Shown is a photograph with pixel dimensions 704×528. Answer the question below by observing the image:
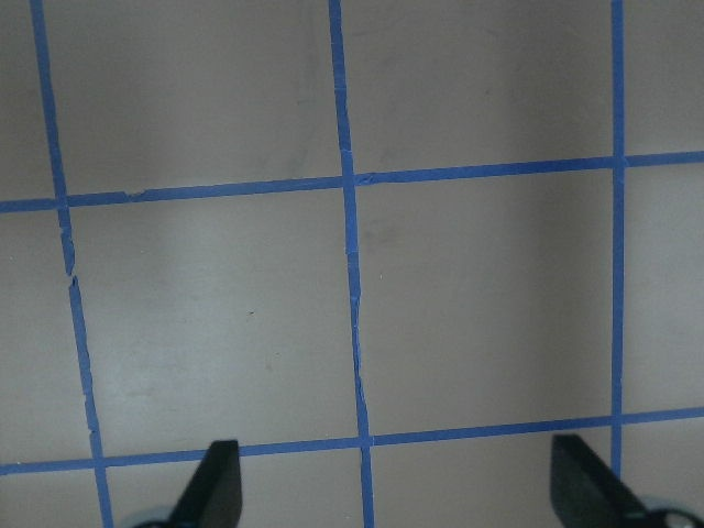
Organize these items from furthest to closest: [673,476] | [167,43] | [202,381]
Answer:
[673,476]
[202,381]
[167,43]

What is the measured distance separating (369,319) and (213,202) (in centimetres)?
16.9

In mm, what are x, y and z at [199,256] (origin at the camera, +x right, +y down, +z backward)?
(-133, -8, -443)

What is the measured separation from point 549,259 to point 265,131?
272 millimetres

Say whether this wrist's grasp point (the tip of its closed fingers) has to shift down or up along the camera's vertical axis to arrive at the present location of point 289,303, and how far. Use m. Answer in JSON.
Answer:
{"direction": "up", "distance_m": 0.025}

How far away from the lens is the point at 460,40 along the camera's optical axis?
42.6 cm

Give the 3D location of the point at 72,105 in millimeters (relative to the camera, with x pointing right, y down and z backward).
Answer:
(-233, -133, -421)

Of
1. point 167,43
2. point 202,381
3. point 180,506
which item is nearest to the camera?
point 180,506

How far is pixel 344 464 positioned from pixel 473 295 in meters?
0.20

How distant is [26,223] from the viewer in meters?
0.43

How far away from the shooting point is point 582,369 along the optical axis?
47.1 centimetres

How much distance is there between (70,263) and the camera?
0.44 metres

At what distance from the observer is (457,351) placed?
464 millimetres

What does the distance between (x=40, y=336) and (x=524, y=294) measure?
1.407ft

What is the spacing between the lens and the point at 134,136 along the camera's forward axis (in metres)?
0.43

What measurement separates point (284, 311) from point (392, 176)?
0.497 feet

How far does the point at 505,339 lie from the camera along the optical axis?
1.524 ft

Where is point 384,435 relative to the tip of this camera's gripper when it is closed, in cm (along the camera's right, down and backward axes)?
(1.6, 9.9, -31.3)

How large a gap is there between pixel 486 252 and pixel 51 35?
40.5cm

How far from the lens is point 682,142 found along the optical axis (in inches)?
17.48

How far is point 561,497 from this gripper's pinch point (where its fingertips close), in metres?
0.05

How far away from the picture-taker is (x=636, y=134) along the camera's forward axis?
44.2cm

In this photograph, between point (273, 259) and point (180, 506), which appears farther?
point (273, 259)

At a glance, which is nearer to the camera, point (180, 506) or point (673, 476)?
point (180, 506)

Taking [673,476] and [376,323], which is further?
[673,476]

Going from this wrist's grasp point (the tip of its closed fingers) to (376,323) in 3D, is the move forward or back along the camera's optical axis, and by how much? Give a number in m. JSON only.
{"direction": "forward", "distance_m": 0.297}

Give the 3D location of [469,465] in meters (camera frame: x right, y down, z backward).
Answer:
(0.109, 0.188, -0.481)
